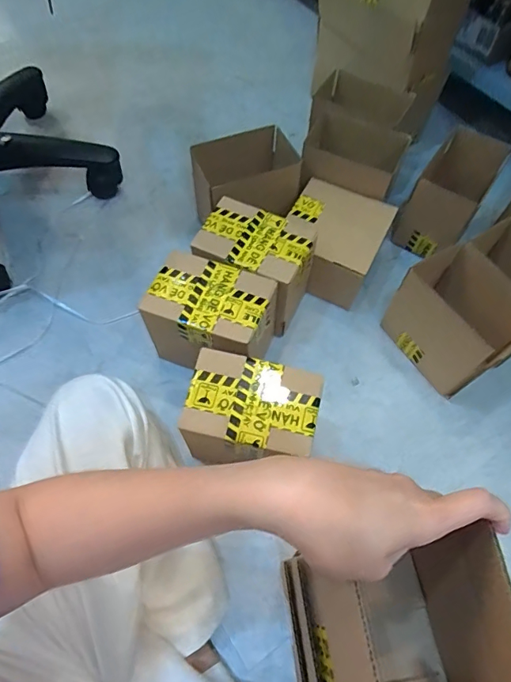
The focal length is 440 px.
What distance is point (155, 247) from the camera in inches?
31.20

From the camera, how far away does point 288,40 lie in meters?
1.05

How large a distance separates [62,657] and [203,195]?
26.86 inches

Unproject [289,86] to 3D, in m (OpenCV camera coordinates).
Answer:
(0.078, -0.592, 1.025)

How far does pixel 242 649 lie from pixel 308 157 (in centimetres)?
74.0

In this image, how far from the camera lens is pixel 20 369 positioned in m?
0.68

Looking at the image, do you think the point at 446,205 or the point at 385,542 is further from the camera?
the point at 446,205

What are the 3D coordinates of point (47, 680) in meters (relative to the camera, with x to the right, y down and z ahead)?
(-0.184, 0.300, 0.390)

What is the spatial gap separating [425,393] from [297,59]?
0.84m

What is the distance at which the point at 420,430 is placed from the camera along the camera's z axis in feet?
2.16

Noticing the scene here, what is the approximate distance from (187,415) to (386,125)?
58.9 cm

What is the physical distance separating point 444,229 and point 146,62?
832mm

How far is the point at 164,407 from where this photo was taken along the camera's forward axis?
2.161 ft

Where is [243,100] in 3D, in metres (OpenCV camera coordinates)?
(-0.028, -0.547, 1.003)

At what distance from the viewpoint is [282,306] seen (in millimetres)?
615

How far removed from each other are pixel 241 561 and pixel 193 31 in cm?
124.0

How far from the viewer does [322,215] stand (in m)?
0.70

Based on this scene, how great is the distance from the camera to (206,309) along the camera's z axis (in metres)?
0.56

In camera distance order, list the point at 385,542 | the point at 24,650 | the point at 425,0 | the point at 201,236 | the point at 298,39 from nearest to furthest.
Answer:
the point at 385,542
the point at 24,650
the point at 201,236
the point at 425,0
the point at 298,39

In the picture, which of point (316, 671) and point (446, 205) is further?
point (446, 205)

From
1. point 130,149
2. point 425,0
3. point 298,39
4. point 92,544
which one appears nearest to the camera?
point 92,544

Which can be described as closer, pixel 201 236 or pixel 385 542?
pixel 385 542

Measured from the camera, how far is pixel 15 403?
660mm
